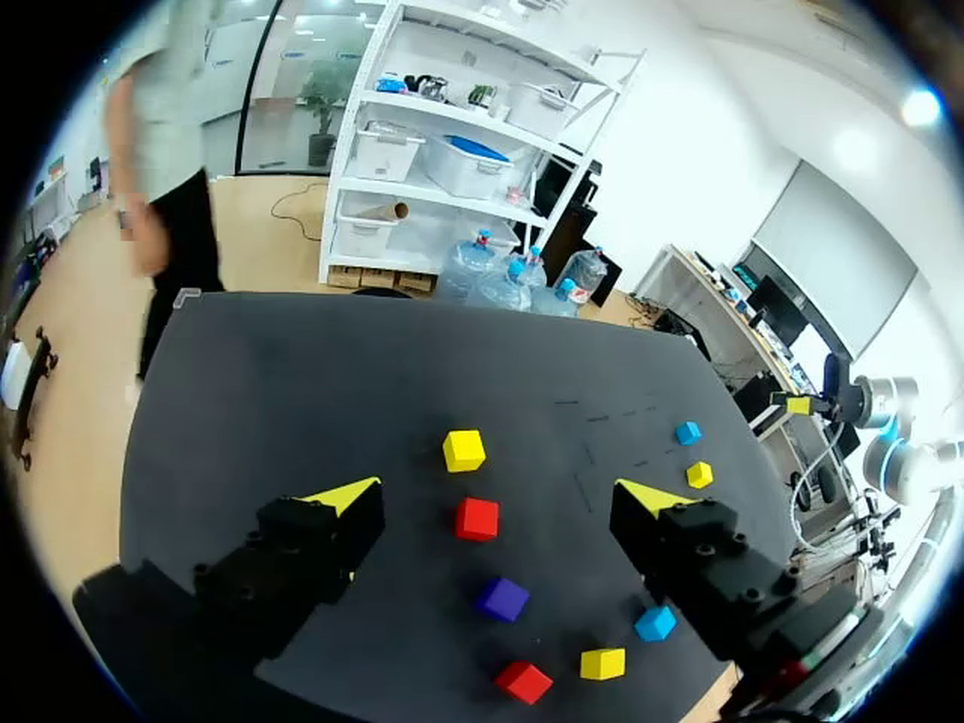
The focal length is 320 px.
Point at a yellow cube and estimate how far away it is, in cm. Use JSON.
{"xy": [463, 448], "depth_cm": 28.5}
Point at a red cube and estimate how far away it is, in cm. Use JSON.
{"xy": [476, 523], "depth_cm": 24.2}
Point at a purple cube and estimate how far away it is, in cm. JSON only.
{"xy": [503, 598], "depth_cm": 20.2}
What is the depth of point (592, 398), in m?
0.457
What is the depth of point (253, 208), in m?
1.707
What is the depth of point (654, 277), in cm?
278.3
